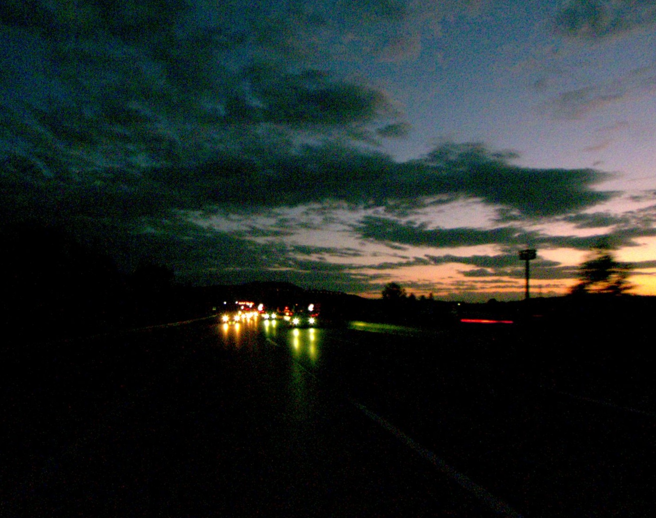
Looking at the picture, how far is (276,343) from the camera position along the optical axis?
857 inches

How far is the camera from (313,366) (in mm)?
12883

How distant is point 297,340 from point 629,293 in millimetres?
31501

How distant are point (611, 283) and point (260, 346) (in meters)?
38.0

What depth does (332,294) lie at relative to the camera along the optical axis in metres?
61.5

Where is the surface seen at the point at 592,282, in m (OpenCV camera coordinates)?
(22.94, 2.68, 44.79)

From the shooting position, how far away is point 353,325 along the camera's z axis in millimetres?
36634

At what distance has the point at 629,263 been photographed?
44277 millimetres

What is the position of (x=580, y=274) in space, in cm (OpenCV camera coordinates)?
(2258, 205, 4612)

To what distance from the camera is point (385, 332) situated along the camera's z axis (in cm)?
2886

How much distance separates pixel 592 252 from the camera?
1769 inches

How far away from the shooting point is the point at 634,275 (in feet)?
146

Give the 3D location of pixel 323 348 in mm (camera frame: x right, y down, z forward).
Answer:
(-220, 3959, 18760)

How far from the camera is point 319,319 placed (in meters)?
51.7

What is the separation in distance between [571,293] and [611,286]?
3508 millimetres
